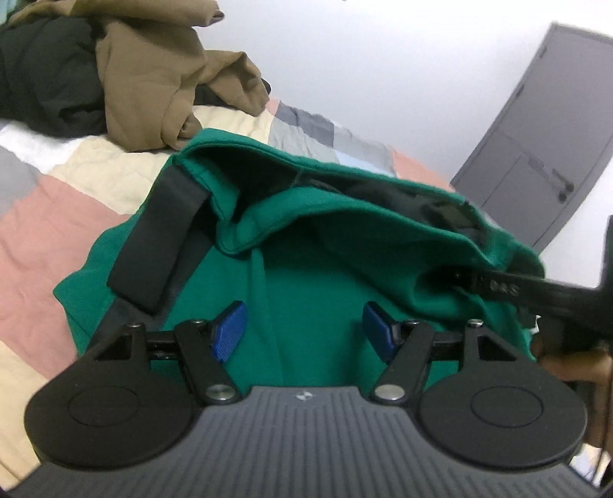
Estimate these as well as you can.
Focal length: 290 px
What's the distance from my viewpoint to the grey door? (in centimetres) Answer in JSON. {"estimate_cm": 139}
Along the viewing direction, how far away is the brown garment at pixel (x=161, y=77)? (in centimetres) Answer in JSON. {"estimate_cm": 33}
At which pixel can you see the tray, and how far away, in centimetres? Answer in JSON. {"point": null, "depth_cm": null}
